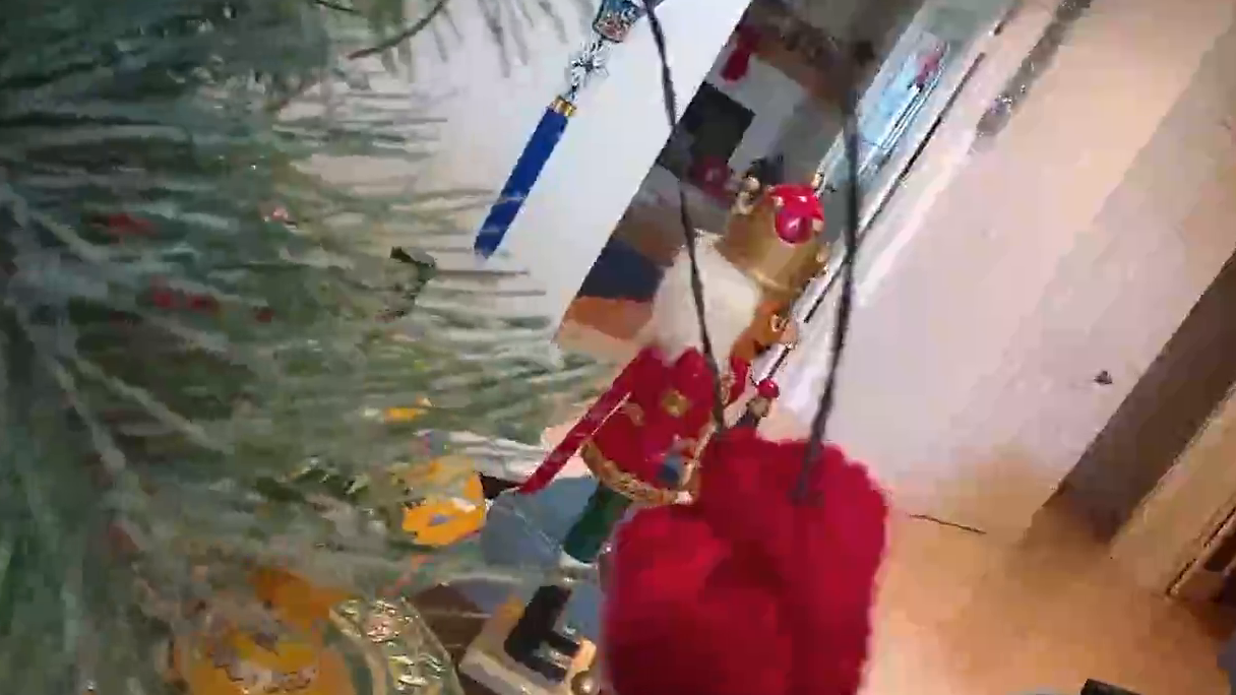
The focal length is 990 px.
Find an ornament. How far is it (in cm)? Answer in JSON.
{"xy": [741, 603], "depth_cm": 9.9}
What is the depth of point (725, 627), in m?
0.097
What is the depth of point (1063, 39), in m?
3.800
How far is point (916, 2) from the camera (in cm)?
394.0
